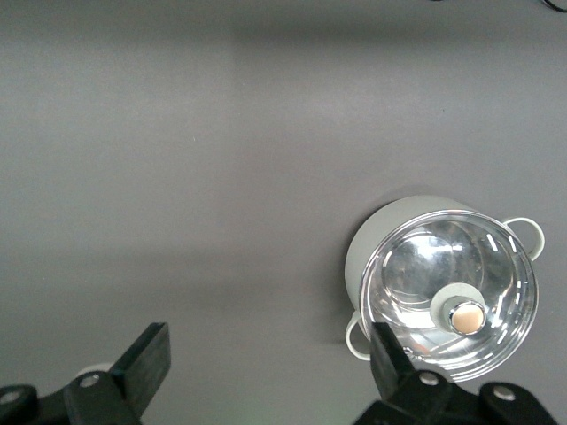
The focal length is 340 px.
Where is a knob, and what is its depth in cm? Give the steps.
Location: (465, 315)
Edges: (451, 323), (484, 313)
Apparent size = sqrt((484 - 451)^2 + (323 - 313)^2) = 34 px
Physical size ≈ 4.3 cm
Distance from the camera = focal length * physical size / apparent size = 340 * 4.3 / 34 = 43.0 cm
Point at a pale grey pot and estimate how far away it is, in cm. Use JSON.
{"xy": [376, 234], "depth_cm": 49.5}
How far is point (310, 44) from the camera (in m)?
0.53
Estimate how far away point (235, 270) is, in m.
0.60
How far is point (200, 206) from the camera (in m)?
0.58
